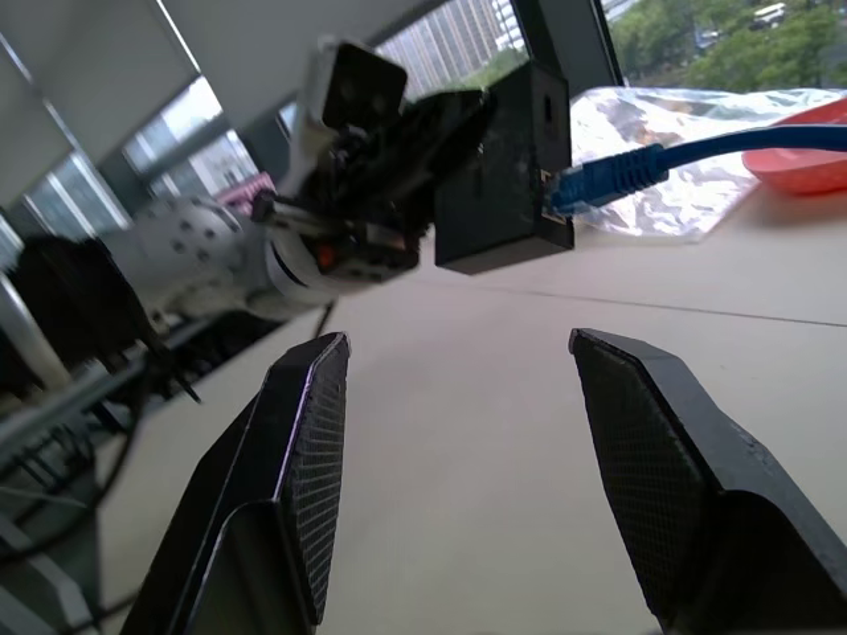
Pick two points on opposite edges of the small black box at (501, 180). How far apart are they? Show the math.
Real size ≈ 5.4 cm
Edges: (498, 82), (505, 264)
Size in pixels = √((505 − 498)² + (264 − 82)²) = 182 px
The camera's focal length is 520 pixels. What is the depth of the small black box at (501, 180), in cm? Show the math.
Distance = focal length × real size ÷ size in pixels = 520 × 5.4 ÷ 182 = 15.4 cm
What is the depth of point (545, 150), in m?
0.15
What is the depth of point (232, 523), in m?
0.06
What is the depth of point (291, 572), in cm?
6.4
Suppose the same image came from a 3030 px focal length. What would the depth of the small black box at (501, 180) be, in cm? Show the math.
Distance = focal length × real size ÷ size in pixels = 3030 × 5.4 ÷ 182 = 89.9 cm
